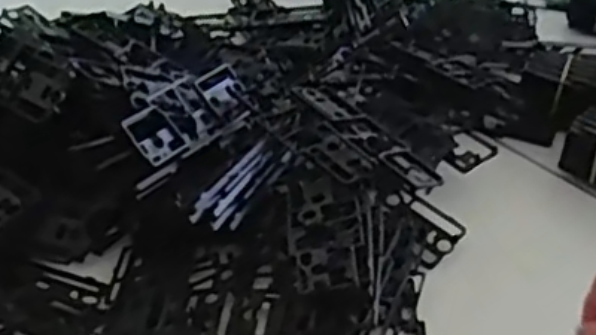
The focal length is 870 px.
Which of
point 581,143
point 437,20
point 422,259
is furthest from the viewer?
point 437,20

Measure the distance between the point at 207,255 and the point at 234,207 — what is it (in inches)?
1.50

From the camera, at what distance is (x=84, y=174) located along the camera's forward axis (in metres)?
0.530

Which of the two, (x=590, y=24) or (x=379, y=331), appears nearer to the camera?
(x=379, y=331)

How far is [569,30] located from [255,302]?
0.447m

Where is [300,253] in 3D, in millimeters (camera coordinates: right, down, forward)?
(1, 50, 500)

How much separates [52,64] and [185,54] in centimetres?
14.0

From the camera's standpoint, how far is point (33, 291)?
512 mm

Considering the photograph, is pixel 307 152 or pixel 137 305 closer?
pixel 137 305

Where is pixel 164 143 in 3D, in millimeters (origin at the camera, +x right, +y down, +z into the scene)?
(-85, -15, 553)

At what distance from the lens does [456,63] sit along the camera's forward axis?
702 millimetres

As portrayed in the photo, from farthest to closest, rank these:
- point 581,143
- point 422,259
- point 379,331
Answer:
point 581,143 → point 422,259 → point 379,331

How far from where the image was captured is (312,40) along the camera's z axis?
2.377 feet

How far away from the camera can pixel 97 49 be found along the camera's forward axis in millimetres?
621

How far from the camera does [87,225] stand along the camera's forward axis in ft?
1.709

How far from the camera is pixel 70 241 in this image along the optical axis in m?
0.521

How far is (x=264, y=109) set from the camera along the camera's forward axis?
23.91 inches

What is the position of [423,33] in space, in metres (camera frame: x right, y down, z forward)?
(0.109, -0.115, 0.758)

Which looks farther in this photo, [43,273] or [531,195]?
[531,195]

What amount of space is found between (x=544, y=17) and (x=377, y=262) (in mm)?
426

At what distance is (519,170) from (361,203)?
0.496 ft

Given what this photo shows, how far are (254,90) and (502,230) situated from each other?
0.654 feet

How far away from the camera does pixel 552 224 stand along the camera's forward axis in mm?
594
